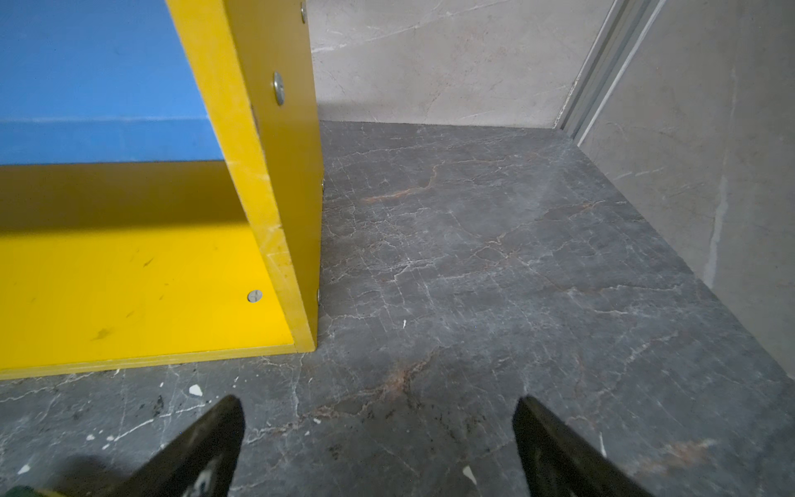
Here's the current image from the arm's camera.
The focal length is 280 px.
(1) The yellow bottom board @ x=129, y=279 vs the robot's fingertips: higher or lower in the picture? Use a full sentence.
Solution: In the picture, the yellow bottom board @ x=129, y=279 appears higher than the robot's fingertips.
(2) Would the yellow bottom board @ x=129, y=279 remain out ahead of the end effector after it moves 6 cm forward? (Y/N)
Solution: Y
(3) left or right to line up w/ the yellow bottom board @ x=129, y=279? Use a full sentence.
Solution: Measured against the claw, the yellow bottom board @ x=129, y=279 lies left.
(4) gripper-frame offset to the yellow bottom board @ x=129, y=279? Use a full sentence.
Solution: In the gripper frame, the offset from the fingertips to the yellow bottom board @ x=129, y=279 is 17.8 cm left, 2.1 cm down and 11.0 cm forward.
